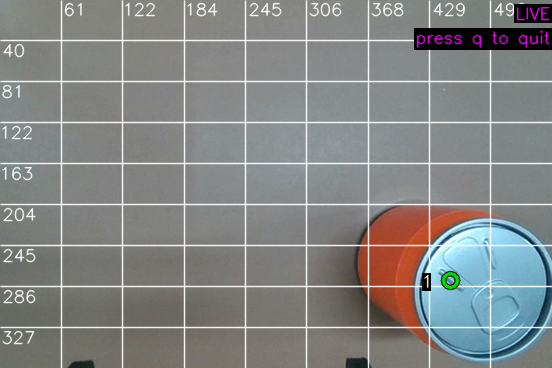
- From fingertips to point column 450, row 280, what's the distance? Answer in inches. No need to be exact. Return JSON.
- {"estimate_in": 15}
